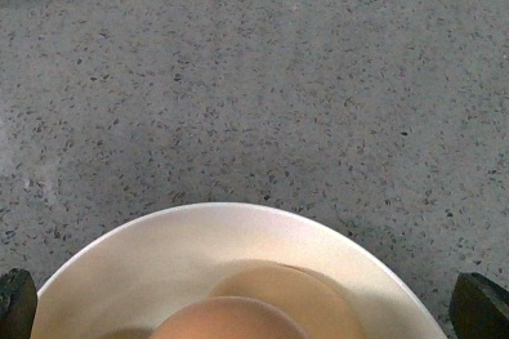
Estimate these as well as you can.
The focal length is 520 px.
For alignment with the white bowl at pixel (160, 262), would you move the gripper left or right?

Hmm, left.

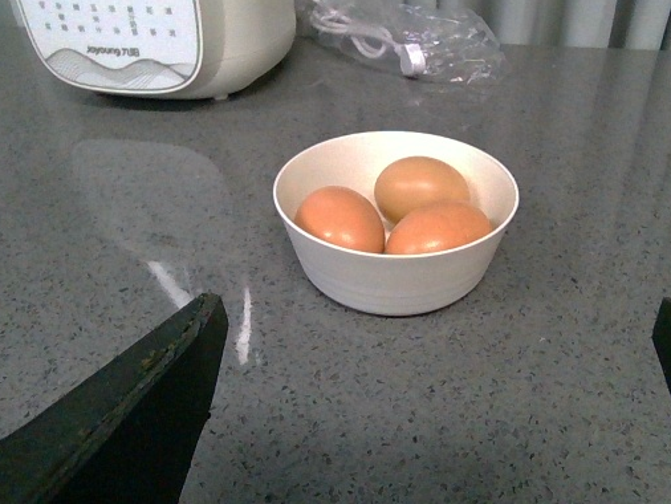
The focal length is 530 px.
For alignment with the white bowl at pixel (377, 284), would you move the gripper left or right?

Hmm, left.

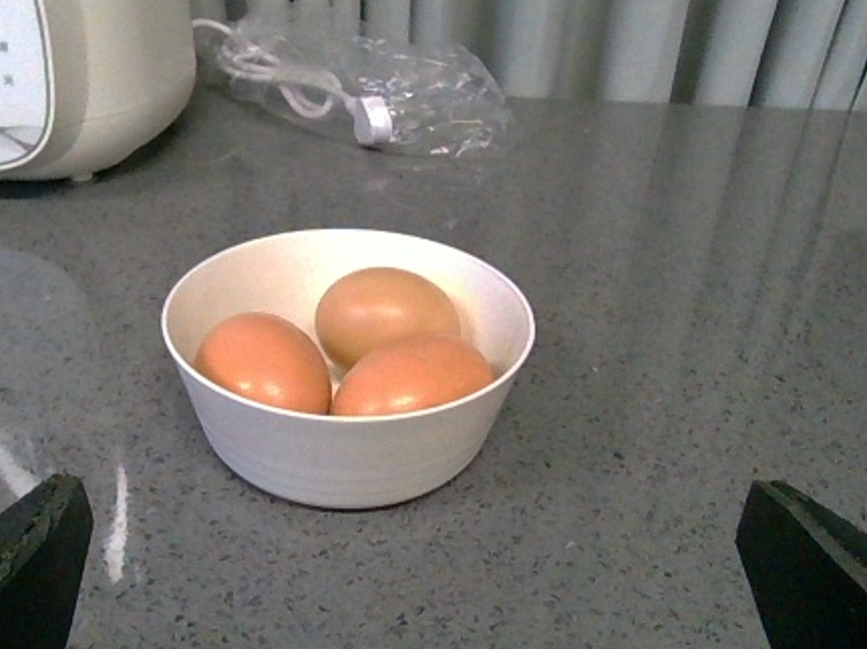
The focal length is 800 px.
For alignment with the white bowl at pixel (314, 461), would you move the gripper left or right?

Hmm, left.

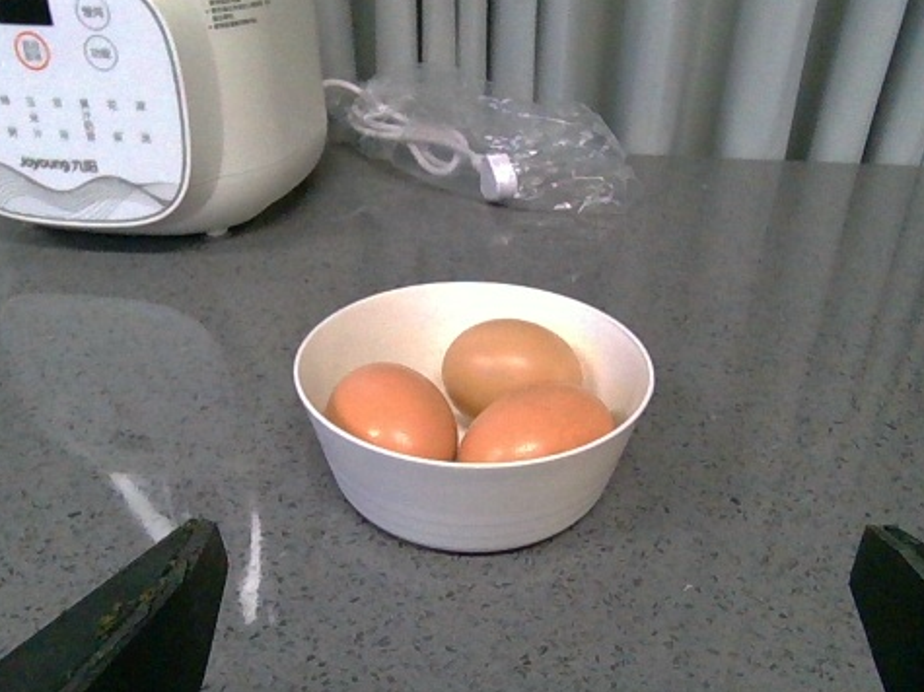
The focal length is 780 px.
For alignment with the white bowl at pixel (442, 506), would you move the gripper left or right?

Hmm, left.

